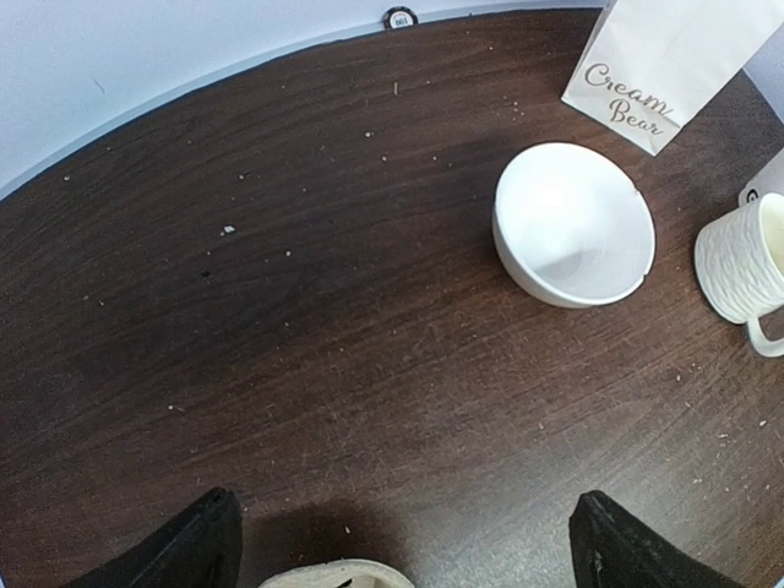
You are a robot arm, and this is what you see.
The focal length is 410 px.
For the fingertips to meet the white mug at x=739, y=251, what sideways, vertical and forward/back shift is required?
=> 26.7 cm right; 2.2 cm up; 18.9 cm forward
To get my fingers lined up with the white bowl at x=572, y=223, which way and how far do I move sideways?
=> 12.7 cm right
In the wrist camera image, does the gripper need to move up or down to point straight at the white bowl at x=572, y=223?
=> up
